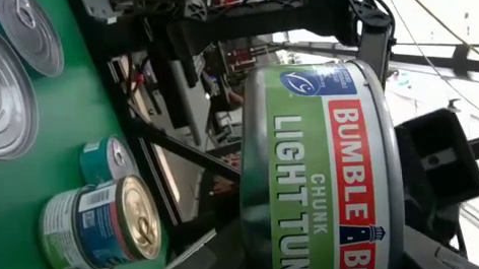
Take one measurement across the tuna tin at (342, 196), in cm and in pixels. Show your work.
Physical size ≈ 3.5 cm
Endpoints: (240, 203), (401, 193)
Apparent size = sqrt((401 - 240)^2 + (203 - 193)^2) = 161 px
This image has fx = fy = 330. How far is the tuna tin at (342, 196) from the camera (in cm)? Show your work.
Distance = focal length * physical size / apparent size = 330 * 3.5 / 161 = 7.2 cm
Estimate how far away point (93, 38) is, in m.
0.476
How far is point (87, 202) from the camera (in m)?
0.285
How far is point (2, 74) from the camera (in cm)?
19.5
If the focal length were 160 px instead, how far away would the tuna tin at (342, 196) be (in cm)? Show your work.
Distance = focal length * physical size / apparent size = 160 * 3.5 / 161 = 3.5 cm
